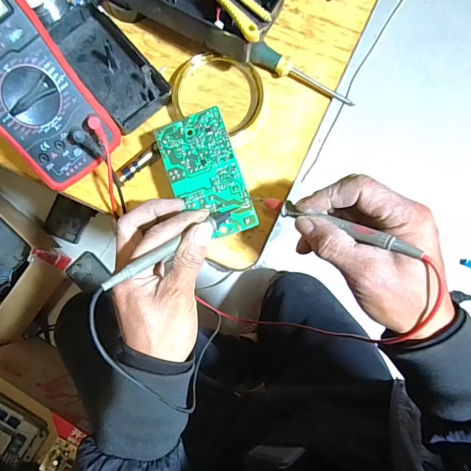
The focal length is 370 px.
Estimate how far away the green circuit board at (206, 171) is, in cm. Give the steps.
Opposite edges: (184, 117), (226, 236)
Real span: about 11.4 cm
Span in pixels = sqrt((226 - 184)^2 + (236 - 117)^2) = 126 px
Depth = focal length * real span / span in pixels = 370 * 11.4 / 126 = 33.5 cm
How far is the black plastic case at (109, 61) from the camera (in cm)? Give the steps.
Opposite edges: (65, 13), (151, 116)
Real span: about 13.4 cm
Span in pixels = sqrt((151 - 65)^2 + (116 - 13)^2) = 134 px
Depth = focal length * real span / span in pixels = 370 * 13.4 / 134 = 37.0 cm
